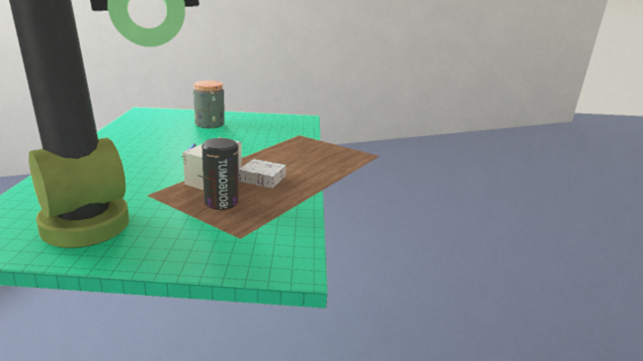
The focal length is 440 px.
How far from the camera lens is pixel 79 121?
633 mm

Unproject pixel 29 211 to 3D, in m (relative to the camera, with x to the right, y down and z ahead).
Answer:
(-0.526, 0.057, 0.747)

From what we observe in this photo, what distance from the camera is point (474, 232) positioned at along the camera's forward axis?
2.704 m

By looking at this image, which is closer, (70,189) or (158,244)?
(70,189)

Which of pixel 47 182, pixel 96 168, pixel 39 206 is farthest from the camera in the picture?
pixel 39 206

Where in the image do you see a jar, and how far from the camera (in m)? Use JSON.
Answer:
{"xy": [208, 104], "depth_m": 1.218}

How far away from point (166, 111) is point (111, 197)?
2.501 ft

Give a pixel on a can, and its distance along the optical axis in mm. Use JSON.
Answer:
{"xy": [220, 173], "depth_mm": 772}

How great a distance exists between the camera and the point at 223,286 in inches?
23.94

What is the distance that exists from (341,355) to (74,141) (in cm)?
139.1

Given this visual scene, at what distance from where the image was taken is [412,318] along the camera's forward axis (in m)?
1.961

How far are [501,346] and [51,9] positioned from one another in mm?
1906

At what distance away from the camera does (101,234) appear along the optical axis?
667 millimetres

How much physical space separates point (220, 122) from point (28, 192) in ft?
1.848

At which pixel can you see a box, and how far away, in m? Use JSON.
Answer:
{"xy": [262, 173], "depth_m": 0.908}

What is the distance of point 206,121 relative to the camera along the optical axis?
1.237 metres

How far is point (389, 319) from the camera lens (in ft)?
6.370

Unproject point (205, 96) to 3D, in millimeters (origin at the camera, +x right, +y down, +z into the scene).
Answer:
(-326, -238, 1207)

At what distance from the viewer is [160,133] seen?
1.186 m

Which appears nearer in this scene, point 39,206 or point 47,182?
point 47,182
